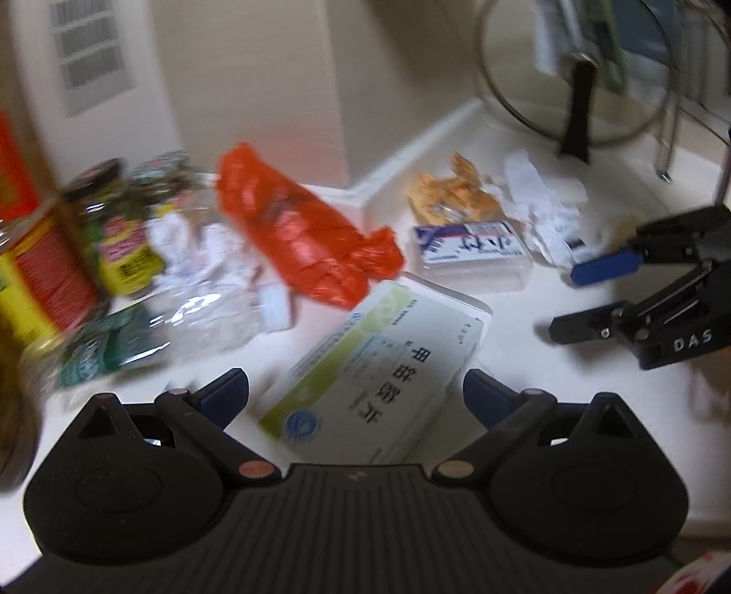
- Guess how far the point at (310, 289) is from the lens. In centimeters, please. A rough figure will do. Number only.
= 22
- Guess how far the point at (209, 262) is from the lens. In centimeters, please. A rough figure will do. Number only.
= 25
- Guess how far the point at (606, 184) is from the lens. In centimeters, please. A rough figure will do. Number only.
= 36
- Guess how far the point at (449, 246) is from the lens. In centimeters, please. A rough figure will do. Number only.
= 23
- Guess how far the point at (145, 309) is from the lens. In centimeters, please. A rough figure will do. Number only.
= 21
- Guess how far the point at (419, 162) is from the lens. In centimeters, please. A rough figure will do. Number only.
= 31
